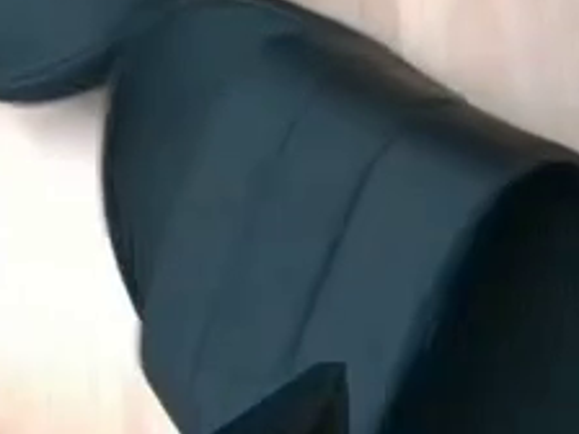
(1) How far is point x=117, y=280 from me, looking through this camera, in mm? No need to be exact. Just the number.
Solution: 271
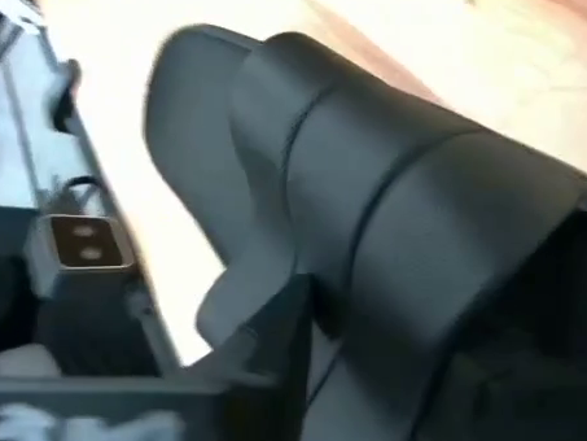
(2) How far is point x=156, y=345 from me, looking through this camera, in mm? No need to be exact. Just the number.
Solution: 243
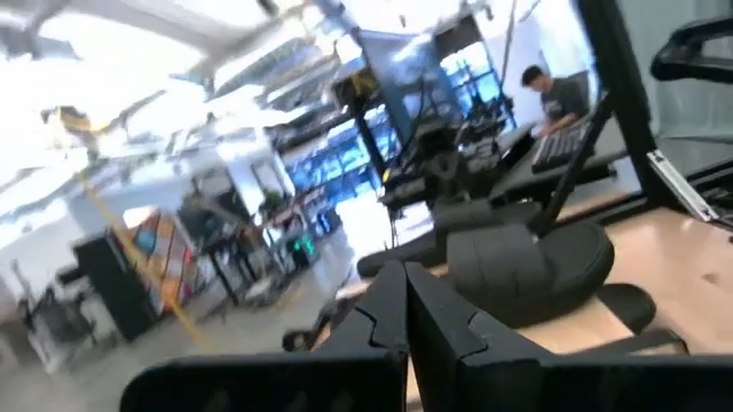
(3) How far is point x=700, y=317 from me, looking through this camera, in mm? No need to be exact. Just the number.
Solution: 415
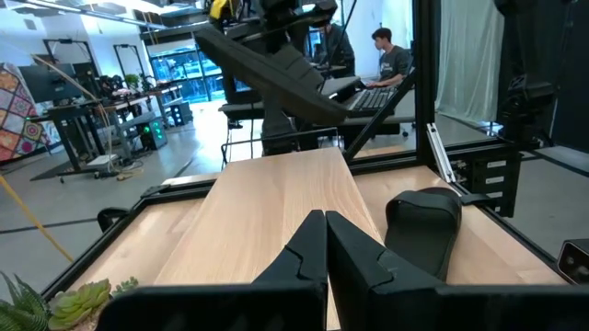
(4) How far is point x=374, y=257 from me, looking through this camera, in mm? No need to be exact. Just the number.
Solution: 69
